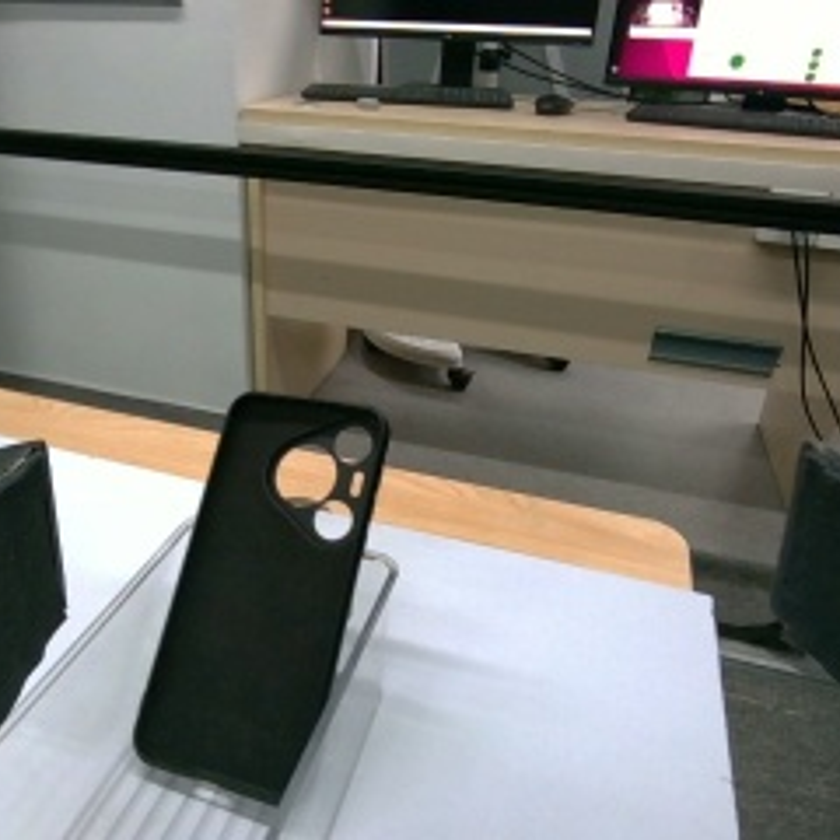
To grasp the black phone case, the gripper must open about 75 millimetres.
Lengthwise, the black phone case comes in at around 164 millimetres.
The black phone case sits 325 millimetres from the camera.
